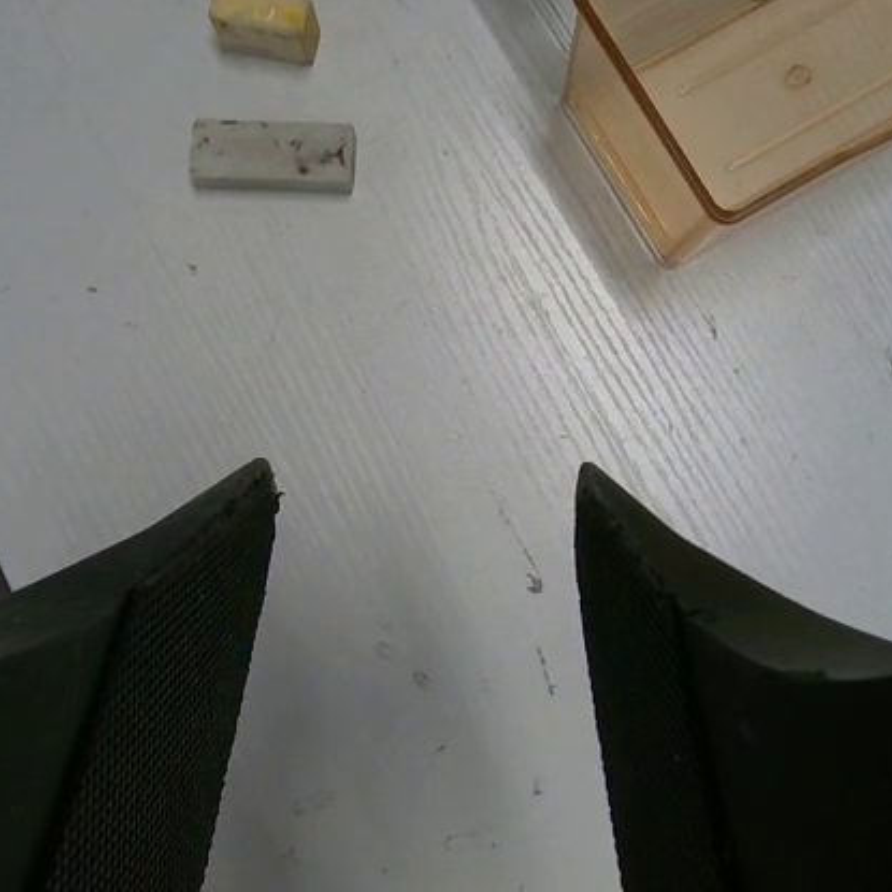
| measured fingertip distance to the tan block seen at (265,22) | 19 centimeters |
